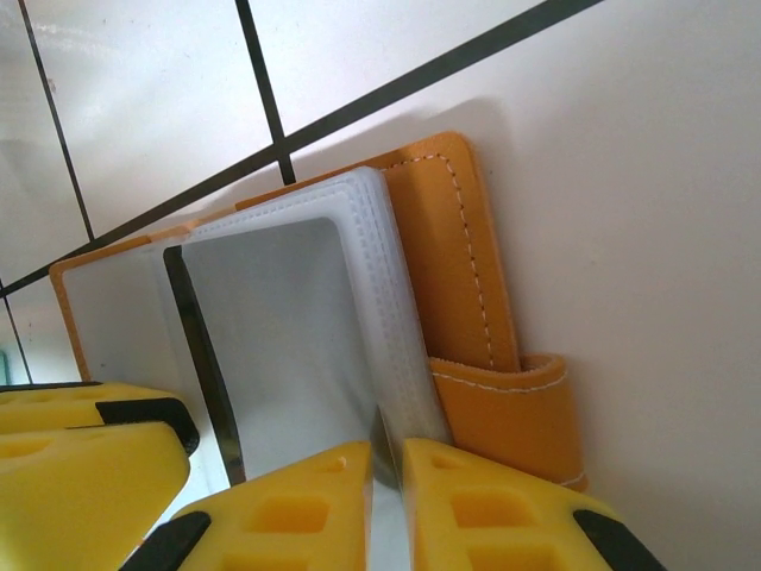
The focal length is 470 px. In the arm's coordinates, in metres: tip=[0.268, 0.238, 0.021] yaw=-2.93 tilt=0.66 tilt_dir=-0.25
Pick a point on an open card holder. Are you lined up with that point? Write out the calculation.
Open card holder: at (458, 262)
Going straight down, the gripper lands at: (390, 463)
Gap right in the picture: about 0.013 m
Gap up in the picture: about 0.040 m
Picture right, in the arm's axes = (cos(yaw), sin(yaw)) = (cos(-2.93), sin(-2.93)) = (-0.978, -0.210)
Picture up, in the arm's axes = (-sin(yaw), cos(yaw)) = (0.210, -0.978)
Move = gap right * picture right + gap up * picture up = 0.013 * (-0.978, -0.210) + 0.040 * (0.210, -0.978) = (-0.004, -0.042) m
Target = tip + move = (0.268, 0.238) + (-0.004, -0.042) = (0.264, 0.196) m
Distance to move = sqrt((-0.004)^2 + (-0.042)^2) = 0.042 m
Lined up (within 0.02 m)? 0.042 >= 0.02, so no
